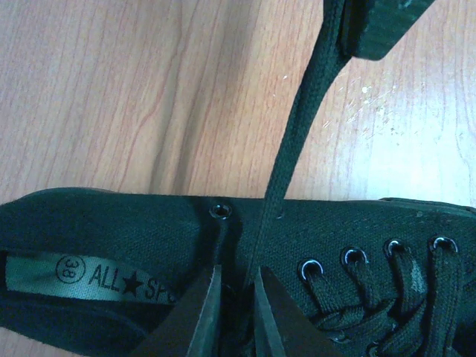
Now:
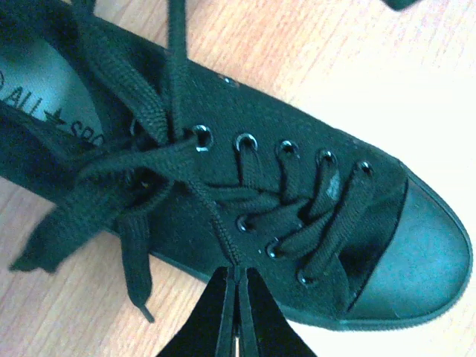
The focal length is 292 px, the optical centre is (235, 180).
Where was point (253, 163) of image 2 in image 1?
[326, 285]
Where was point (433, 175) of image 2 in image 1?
out of view
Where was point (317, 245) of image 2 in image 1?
[423, 342]
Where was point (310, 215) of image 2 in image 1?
[402, 312]
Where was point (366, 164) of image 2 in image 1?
[442, 239]
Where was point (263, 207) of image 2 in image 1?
[350, 323]
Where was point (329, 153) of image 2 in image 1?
[397, 242]
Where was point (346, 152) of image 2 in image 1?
[414, 233]
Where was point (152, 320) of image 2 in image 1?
out of view
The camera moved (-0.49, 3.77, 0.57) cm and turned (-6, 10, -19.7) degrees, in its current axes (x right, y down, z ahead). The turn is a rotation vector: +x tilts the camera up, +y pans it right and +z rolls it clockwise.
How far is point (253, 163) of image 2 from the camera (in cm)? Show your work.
Same point in image 1: (326, 285)
Lens distortion: small
With the camera's turn undone = (326, 285) rotated by (6, -10, 19.7) degrees = (239, 264)
Disparity in y = 264 - 163 = 101 px
Pixels from centre = 264 - 180 = 84 px
Depth = (focal length · move down - pixels from centre · move ahead) / disparity = (292 · 3.77 - 84 · 0.57) / 101 = (1100.84 - 47.88) / 101 = 1052.96 / 101 = 10.4 cm
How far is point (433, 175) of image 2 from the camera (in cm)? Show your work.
Same point in image 1: out of view, so can't triangulate
Depth ≈ 16.9 cm
